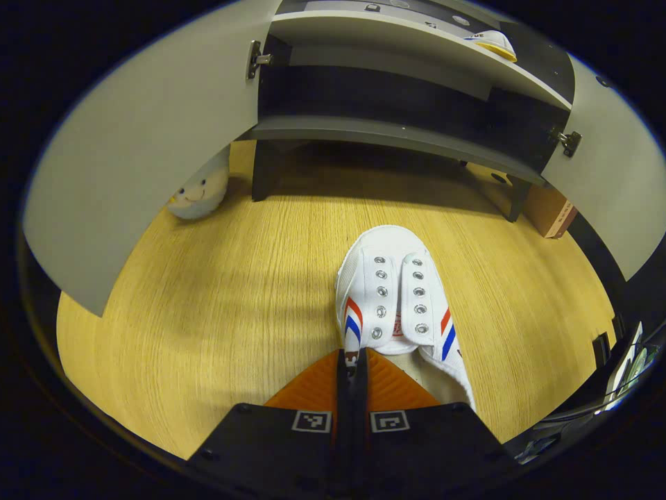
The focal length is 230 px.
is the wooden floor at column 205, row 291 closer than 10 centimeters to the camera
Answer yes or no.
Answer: no
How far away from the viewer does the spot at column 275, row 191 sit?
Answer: 33.6 centimeters
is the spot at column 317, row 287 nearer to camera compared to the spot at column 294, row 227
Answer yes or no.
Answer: yes
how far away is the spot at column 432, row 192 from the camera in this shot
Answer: 37.2 centimeters
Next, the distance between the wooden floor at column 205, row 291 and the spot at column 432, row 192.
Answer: 40.3 centimeters
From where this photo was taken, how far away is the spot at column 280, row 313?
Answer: 20.7 centimeters
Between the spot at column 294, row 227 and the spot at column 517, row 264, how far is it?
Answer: 35.2 centimeters
